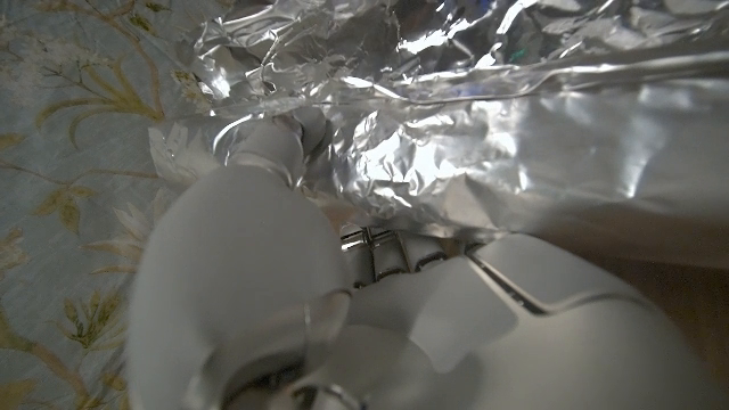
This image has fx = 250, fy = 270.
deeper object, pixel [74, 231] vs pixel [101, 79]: Pixel [101, 79]
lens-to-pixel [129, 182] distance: 35 cm
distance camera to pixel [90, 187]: 32 cm
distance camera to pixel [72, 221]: 30 cm
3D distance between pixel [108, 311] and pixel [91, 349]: 4 cm
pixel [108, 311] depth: 31 cm
